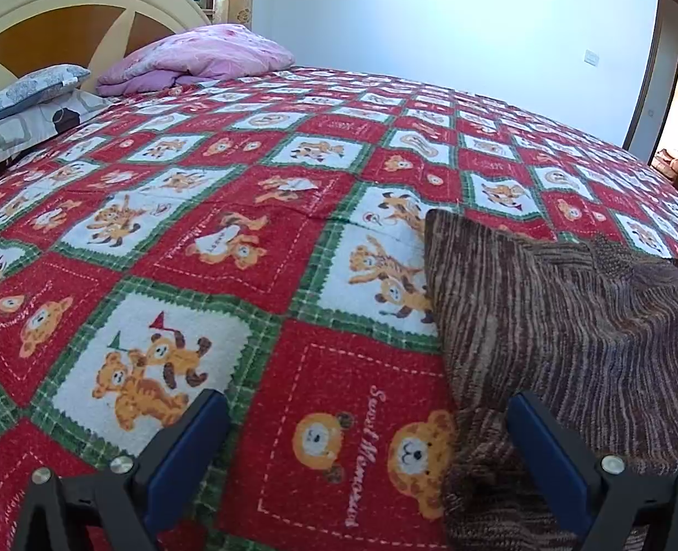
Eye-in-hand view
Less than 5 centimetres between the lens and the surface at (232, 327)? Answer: no
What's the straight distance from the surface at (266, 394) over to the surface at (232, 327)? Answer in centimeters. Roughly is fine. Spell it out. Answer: three centimetres
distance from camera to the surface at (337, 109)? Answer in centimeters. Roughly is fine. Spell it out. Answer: forty-five centimetres
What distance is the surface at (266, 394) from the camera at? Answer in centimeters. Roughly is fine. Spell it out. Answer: eleven centimetres
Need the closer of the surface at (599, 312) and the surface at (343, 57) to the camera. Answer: the surface at (599, 312)
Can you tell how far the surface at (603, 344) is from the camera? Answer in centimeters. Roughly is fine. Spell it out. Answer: thirteen centimetres
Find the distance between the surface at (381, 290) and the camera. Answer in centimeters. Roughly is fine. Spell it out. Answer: sixteen centimetres
